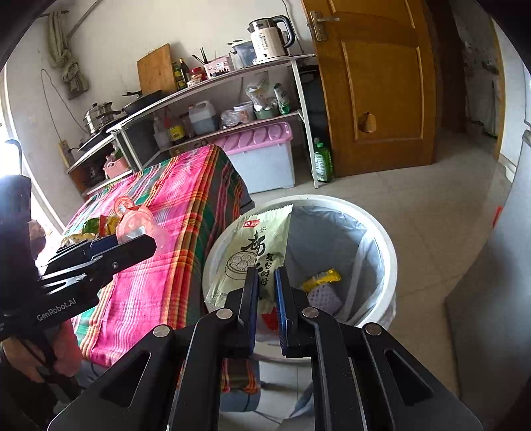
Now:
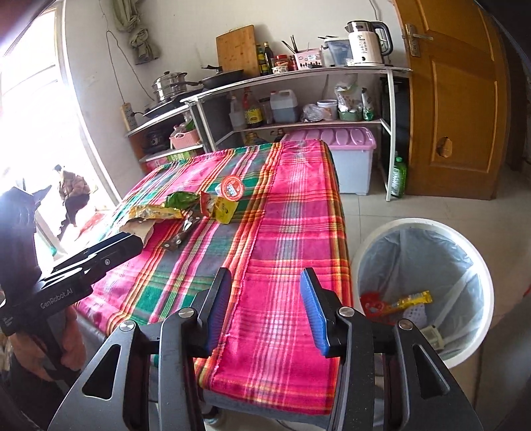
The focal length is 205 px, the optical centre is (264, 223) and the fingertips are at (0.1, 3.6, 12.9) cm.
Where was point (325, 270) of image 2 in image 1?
[166, 261]
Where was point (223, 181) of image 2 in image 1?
[116, 203]
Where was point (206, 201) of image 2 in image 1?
[104, 222]
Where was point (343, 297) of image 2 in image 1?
[173, 282]
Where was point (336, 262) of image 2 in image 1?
[176, 253]
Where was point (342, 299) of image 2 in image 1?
[173, 283]
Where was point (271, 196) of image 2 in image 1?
[151, 207]
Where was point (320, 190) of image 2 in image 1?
[188, 193]
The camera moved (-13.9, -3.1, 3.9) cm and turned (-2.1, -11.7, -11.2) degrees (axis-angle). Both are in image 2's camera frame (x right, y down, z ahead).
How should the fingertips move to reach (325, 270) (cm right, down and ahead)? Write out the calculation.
Same point in image 1: (166, 261)
Lens distortion: too large to triangulate
Estimated depth ≈ 20.5 cm
Right of the camera ≈ 6.4 cm
Down from the camera ≈ 5.0 cm
Offset = (right, down, depth) - fingertips = (6.4, 5.0, 20.5) - (0.1, 3.6, 12.9) = (6.3, 1.4, 7.6) cm
Would closing now pinch that exact spot? no
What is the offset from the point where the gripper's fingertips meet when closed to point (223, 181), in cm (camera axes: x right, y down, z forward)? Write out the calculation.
Same point in image 1: (116, 203)
Lens distortion: too large to triangulate
Estimated depth ≈ 33.4 cm
Right of the camera = (x - centre x) · depth / focal length = (223 - 264) · 33.4 / 205 = -6.7 cm
Down from the camera = (y - centre y) · depth / focal length = (181 - 223) · 33.4 / 205 = -6.8 cm
Offset = (right, down, depth) - fingertips = (-6.7, -6.8, 33.4) - (0.1, 3.6, 12.9) = (-6.8, -10.4, 20.5) cm
Would closing now pinch that exact spot? no
